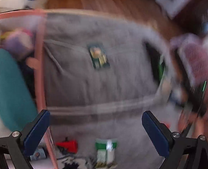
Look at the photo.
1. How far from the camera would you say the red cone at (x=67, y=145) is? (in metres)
0.216 metres
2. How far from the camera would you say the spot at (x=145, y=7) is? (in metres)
1.565 metres
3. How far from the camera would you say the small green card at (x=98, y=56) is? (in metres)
0.321 metres
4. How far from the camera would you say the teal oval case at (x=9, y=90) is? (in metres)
0.120 metres
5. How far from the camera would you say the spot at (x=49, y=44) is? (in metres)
0.277 metres
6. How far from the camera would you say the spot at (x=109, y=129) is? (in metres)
0.264 metres
